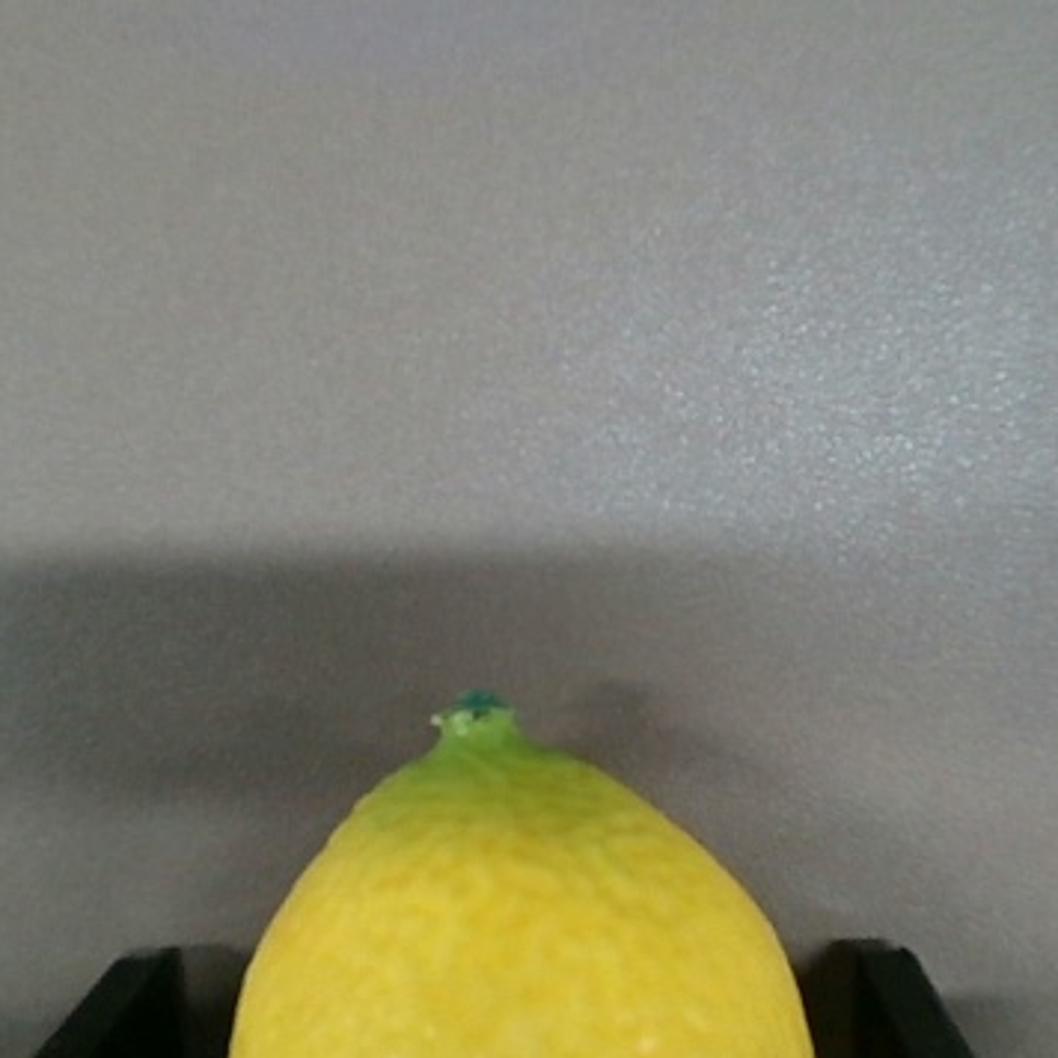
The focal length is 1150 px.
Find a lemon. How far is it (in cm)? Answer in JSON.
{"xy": [518, 1035], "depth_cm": 10.0}
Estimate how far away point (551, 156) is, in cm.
14.7
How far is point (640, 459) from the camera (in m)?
0.15
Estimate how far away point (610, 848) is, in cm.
11.7
